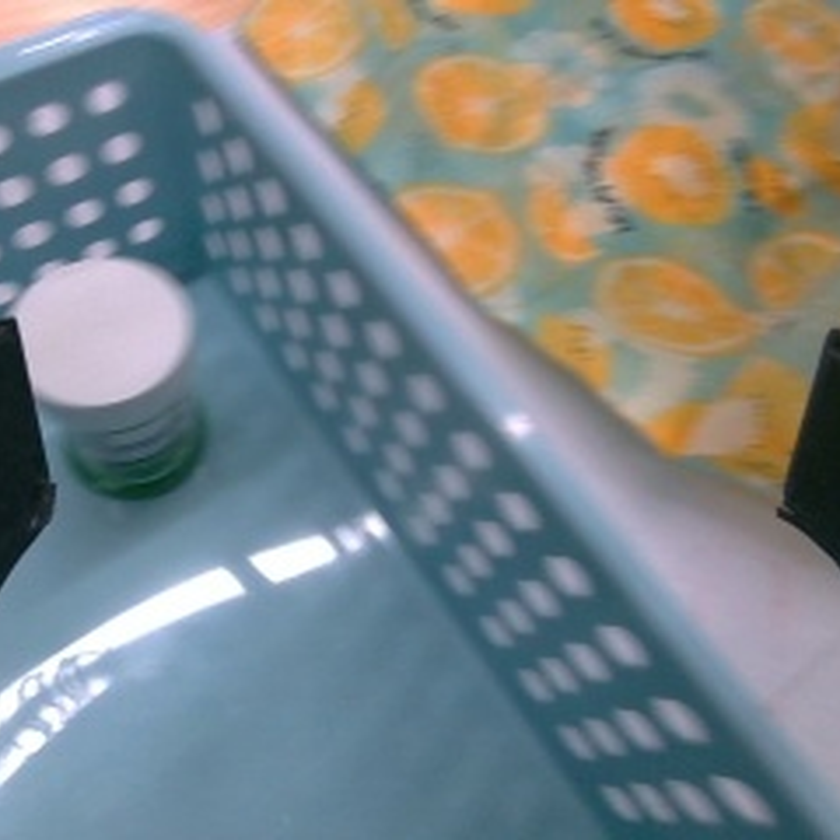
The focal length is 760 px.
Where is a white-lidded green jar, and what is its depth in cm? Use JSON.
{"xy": [113, 372], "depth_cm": 16.5}
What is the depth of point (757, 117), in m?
0.29
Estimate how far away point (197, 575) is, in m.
0.20
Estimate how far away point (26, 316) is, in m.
0.17
